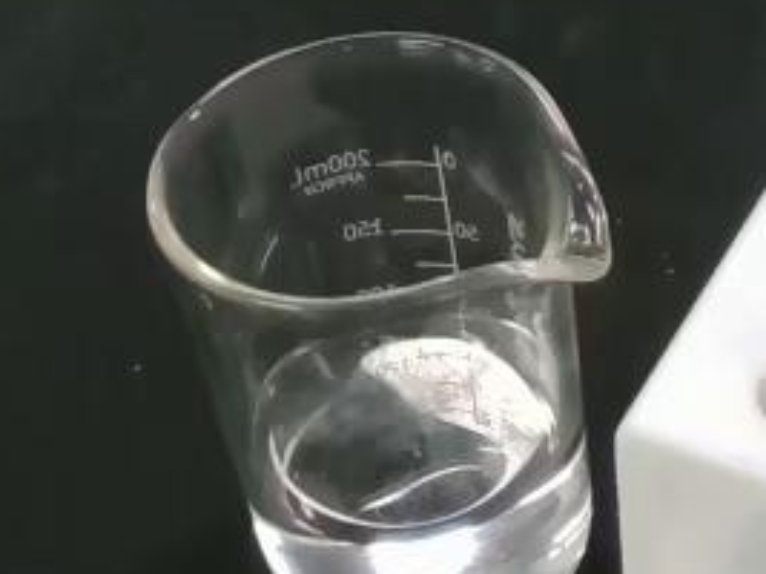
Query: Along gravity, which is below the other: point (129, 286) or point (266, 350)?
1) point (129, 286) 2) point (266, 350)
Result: 1) point (129, 286)
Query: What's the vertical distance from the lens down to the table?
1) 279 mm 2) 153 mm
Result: 1) 279 mm
